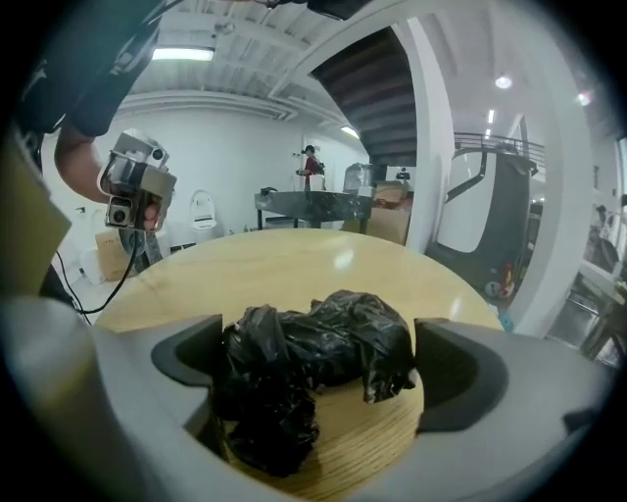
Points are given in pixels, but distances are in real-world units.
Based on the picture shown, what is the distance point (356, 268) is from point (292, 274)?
0.11 m

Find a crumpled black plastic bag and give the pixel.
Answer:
(323, 339)

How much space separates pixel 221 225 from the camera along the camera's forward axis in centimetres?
255.1

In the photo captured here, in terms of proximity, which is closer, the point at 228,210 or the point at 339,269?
the point at 339,269

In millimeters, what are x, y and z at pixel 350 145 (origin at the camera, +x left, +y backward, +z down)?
(-1135, -3899, -3172)

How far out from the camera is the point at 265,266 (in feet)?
0.79

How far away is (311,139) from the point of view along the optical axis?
3144 mm

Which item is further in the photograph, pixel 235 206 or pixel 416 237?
pixel 235 206

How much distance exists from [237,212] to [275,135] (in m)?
1.83

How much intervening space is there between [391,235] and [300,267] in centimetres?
99.5

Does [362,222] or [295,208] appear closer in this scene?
[295,208]

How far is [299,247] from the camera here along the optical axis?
1.085 feet

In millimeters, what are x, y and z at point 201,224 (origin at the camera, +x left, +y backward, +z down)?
(1807, -2041, -411)

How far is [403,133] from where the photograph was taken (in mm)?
1753

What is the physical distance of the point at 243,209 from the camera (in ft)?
9.00

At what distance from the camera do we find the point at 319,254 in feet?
0.98

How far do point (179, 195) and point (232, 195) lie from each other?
0.96 metres

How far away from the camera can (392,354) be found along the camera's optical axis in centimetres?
7.3
